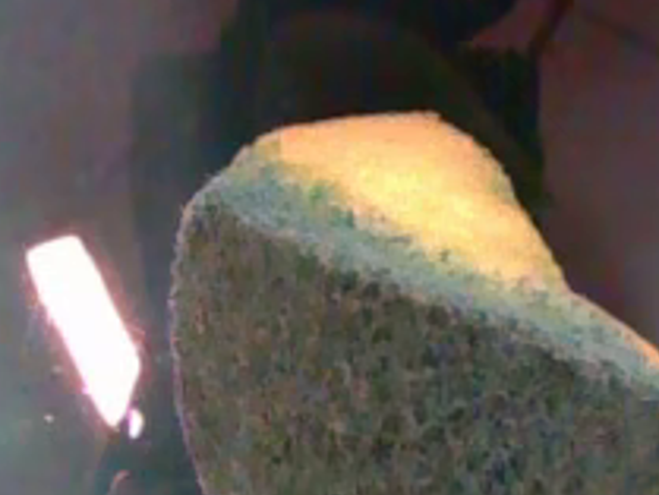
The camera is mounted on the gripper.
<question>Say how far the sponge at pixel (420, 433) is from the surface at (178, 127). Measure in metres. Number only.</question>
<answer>0.064</answer>
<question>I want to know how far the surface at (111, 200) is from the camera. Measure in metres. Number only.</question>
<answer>0.128</answer>
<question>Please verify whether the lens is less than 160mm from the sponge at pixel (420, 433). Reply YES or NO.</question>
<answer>YES</answer>
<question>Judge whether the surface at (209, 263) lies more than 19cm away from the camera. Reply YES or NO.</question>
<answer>NO</answer>
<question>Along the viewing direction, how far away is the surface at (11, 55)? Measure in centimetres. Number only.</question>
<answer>12.2</answer>
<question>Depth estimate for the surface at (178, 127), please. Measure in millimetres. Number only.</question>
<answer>125</answer>
